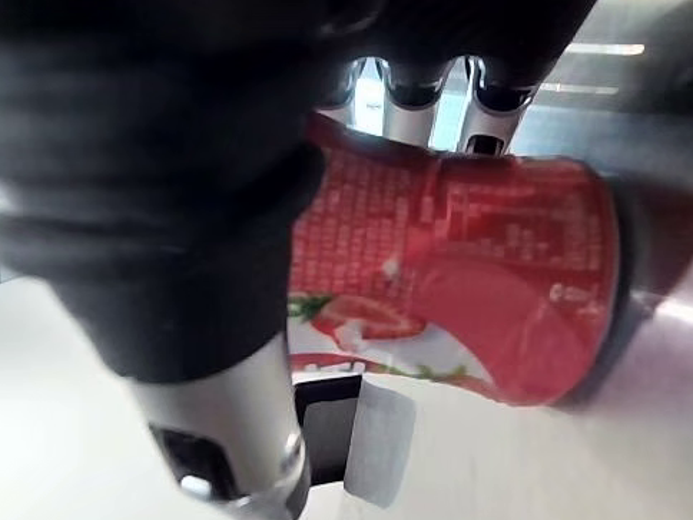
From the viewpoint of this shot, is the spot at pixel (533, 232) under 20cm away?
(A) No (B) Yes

(B)

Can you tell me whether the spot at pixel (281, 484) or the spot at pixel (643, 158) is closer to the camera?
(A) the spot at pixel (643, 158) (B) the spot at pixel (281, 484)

(B)

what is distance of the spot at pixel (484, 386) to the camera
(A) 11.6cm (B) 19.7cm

(A)

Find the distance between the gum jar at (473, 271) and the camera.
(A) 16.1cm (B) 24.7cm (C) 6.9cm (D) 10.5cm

(D)

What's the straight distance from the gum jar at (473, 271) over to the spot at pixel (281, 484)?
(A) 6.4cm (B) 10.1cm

(A)

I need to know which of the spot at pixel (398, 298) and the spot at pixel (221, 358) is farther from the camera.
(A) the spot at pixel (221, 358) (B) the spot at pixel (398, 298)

(B)

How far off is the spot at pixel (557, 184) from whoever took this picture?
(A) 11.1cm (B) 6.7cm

(A)

